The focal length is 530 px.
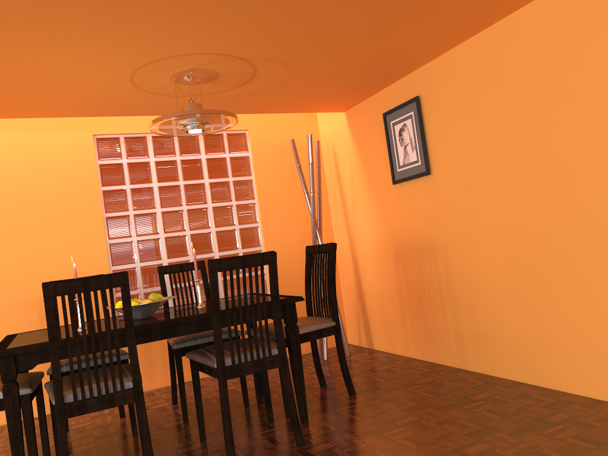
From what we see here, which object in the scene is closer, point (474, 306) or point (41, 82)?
point (41, 82)

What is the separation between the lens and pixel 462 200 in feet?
9.18

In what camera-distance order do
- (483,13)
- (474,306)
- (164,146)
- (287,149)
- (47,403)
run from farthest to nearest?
1. (287,149)
2. (164,146)
3. (47,403)
4. (474,306)
5. (483,13)

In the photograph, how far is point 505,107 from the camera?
247 centimetres

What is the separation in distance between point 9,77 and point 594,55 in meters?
2.44

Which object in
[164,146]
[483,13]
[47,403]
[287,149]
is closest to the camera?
[483,13]

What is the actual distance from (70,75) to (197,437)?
1.75 m

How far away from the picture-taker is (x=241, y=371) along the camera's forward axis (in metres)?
2.08

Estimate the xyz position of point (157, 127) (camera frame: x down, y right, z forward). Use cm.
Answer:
(-49, -71, 256)

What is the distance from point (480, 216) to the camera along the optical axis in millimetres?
2695

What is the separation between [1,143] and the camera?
3.23 metres

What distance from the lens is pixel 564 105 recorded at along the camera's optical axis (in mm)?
2190

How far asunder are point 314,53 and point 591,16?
3.84 ft

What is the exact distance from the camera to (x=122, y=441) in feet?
8.21

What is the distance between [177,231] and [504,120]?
2.22m

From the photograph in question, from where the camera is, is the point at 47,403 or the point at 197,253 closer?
the point at 47,403

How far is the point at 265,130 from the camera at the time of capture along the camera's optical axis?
13.0ft

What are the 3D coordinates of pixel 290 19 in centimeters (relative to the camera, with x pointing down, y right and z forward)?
(-84, -5, 213)

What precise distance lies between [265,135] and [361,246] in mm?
1105

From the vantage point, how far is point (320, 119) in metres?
4.12

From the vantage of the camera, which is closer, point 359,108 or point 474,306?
point 474,306

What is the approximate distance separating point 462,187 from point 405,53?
2.49 feet

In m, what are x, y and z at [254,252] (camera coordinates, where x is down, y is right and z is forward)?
(0.18, -0.36, 3.87)
